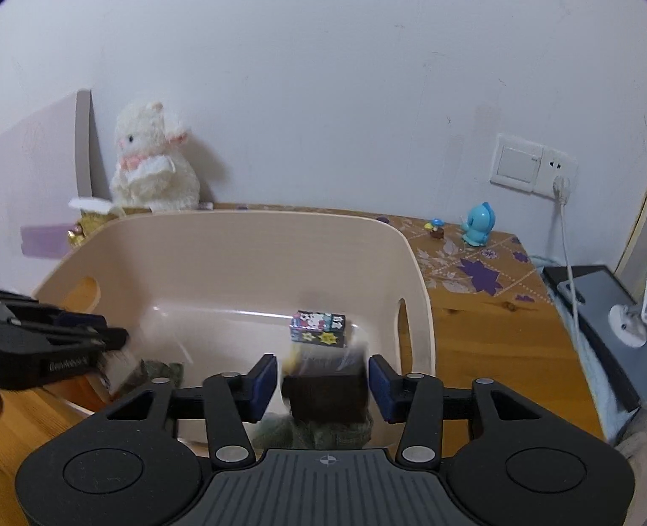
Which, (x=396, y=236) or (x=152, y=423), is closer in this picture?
(x=152, y=423)

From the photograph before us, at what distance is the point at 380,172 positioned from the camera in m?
0.495

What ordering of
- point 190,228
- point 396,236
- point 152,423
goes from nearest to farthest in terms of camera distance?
point 152,423
point 396,236
point 190,228

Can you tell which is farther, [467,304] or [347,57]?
[347,57]

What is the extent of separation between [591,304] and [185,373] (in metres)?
0.597

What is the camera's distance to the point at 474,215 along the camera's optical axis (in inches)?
17.14

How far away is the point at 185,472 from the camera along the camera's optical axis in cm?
4.6

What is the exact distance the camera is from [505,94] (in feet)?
1.247

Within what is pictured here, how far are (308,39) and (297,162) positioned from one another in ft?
0.691

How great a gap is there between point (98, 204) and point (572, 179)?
76.3cm

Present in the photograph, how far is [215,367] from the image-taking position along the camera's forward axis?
0.267 meters

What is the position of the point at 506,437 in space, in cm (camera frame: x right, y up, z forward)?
(4.1, -3.8, 5.3)

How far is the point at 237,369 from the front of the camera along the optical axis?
10.47 inches

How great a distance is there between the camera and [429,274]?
1.280ft

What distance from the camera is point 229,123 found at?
1.587 feet

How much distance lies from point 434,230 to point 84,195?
2.228ft

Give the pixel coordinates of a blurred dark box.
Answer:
(325,394)

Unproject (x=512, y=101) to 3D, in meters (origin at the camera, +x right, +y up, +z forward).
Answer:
(0.293, 0.261, 0.384)
